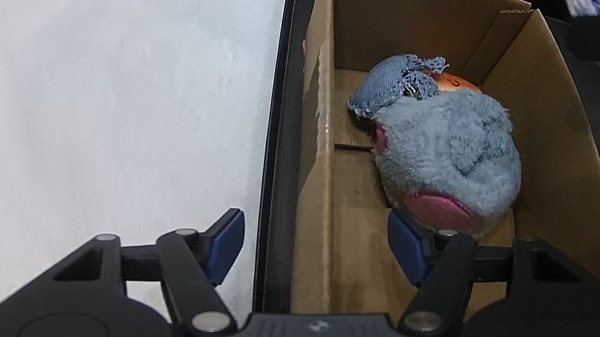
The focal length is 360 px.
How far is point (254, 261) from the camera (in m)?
0.18
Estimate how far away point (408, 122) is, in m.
0.19
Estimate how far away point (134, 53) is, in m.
0.27
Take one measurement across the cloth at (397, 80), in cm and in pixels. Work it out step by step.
Physical size ≈ 6.9 cm
Endpoints: (349, 98), (447, 63)
Size in pixels = √((447 − 349)² + (98 − 63)²) = 104 px
